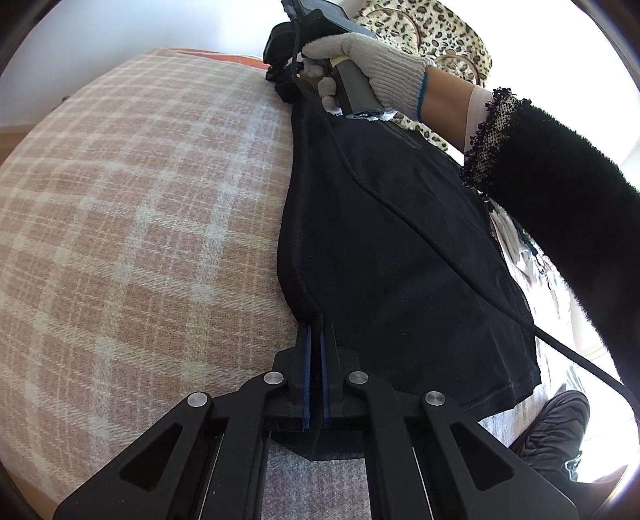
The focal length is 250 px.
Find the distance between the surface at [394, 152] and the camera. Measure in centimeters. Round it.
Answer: around 32 cm
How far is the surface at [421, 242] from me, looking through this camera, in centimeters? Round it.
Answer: around 22 cm
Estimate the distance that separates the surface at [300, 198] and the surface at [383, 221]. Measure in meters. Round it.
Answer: around 0.08 m
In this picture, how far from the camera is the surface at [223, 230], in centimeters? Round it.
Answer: around 14 cm
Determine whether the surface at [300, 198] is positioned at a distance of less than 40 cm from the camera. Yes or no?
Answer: yes
